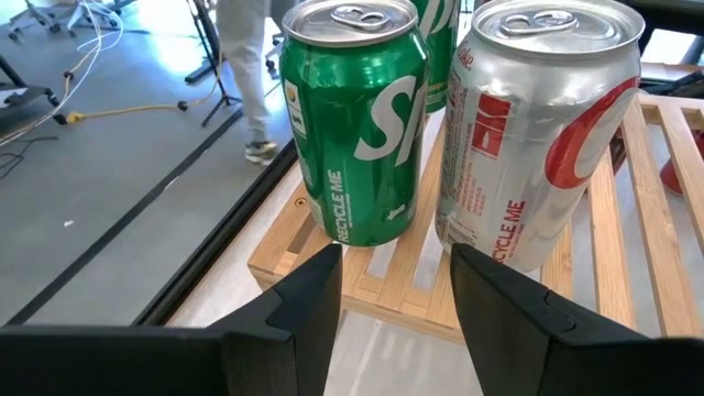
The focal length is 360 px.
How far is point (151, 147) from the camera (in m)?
2.060
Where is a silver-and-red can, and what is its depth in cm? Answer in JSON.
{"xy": [546, 70], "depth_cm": 11.2}
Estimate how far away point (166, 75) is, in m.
2.734
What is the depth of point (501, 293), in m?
0.073
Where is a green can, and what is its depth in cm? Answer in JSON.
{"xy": [353, 65], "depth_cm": 13.1}
